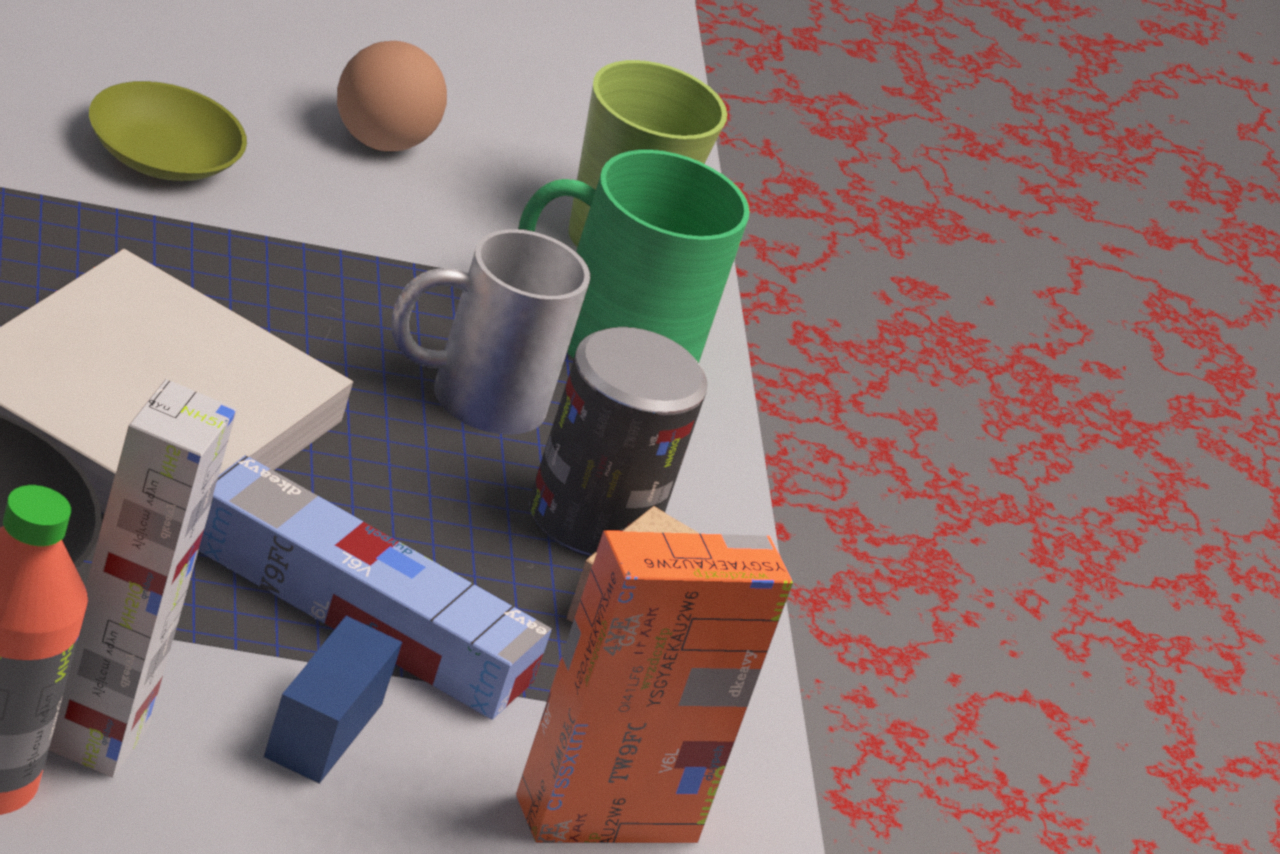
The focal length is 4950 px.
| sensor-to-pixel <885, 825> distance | 385 centimeters |
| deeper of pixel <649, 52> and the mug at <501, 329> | pixel <649, 52> |
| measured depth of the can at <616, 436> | 267 centimeters |
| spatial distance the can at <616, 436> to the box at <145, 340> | 27 centimeters |
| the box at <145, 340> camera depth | 272 centimeters |
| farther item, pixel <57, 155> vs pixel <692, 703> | pixel <57, 155> |
